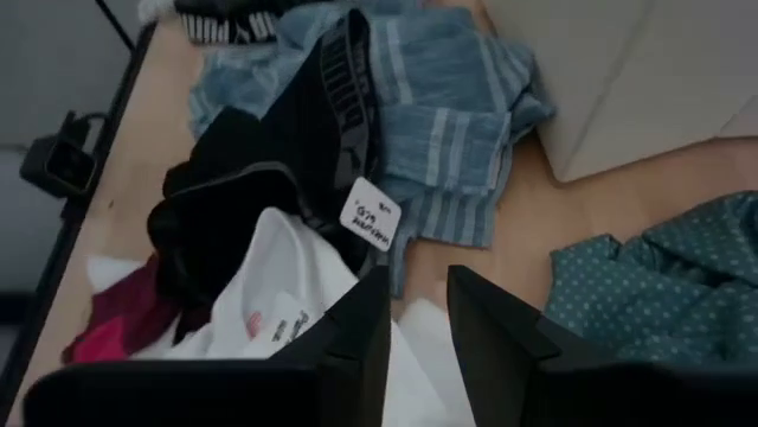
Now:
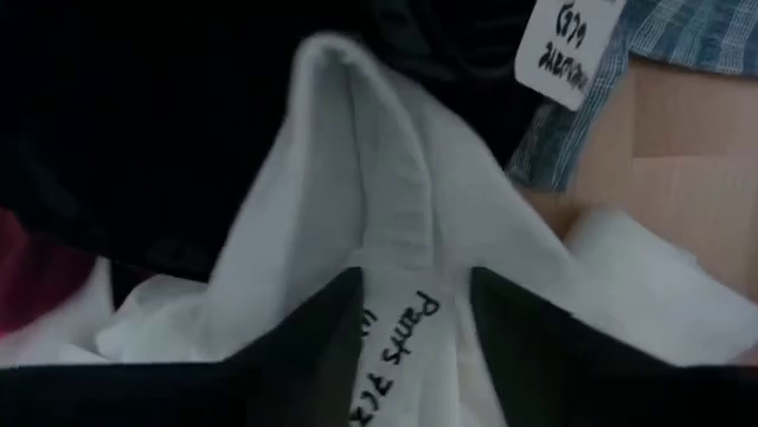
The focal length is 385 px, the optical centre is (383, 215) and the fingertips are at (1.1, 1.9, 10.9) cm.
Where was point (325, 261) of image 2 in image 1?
[267, 298]
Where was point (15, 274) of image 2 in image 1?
[134, 322]
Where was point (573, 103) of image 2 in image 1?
[383, 247]
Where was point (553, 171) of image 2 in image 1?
[394, 285]
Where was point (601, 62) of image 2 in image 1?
[395, 234]
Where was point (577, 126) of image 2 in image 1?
[396, 262]
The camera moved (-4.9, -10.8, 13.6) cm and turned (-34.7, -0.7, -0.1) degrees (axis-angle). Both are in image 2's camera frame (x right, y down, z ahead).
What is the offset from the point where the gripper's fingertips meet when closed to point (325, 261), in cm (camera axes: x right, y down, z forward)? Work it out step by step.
Match in image 1: (267, 298)
Lens distortion: small
Corrected for the turn = (267, 298) rotated by (34.7, 0.7, 0.1) degrees = (266, 55)
Shift in y = 55 − 261 = -206 px
Pixels from centre = 55 − 215 = -160 px
Depth = (focal length × move down − pixels from centre × move ahead) / shift = (385 × (-10.8) − (-160) × 13.6) / (-206) = (-4158 − (-2176)) / (-206) = -1982 / (-206) = 9.6 cm
Right of the camera = (x − centre x) × depth / focal length = (325 − 383) × 9.6 / 385 = -1.4 cm
Down from the camera = (y − centre y) × depth / focal length = (261 − 215) × 9.6 / 385 = 1.1 cm
From the fingertips = (right, down, depth) − fingertips = (-1.4, 1.1, 9.6) − (1.1, 1.9, 10.9) = (-2.5, -0.8, -1.3) cm
Between the fingers? maybe
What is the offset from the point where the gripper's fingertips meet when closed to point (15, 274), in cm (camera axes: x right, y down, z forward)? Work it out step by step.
Match in image 1: (134, 322)
Lens distortion: small
Corrected for the turn = (134, 322) rotated by (34.7, 0.7, 0.1) degrees = (136, 81)
Shift in y = 81 − 274 = -193 px
Pixels from centre = 81 − 215 = -134 px
Depth = (focal length × move down − pixels from centre × move ahead) / shift = (385 × (-10.8) − (-134) × 13.6) / (-193) = (-4158 − (-1822.4)) / (-193) = -2335.6 / (-193) = 12.1 cm
Right of the camera = (x − centre x) × depth / focal length = (15 − 383) × 12.1 / 385 = -11.6 cm
Down from the camera = (y − centre y) × depth / focal length = (274 − 215) × 12.1 / 385 = 1.9 cm
From the fingertips = (right, down, depth) − fingertips = (-11.6, 1.9, 12.1) − (1.1, 1.9, 10.9) = (-12.7, 0.0, 1.2) cm
Between the fingers? no
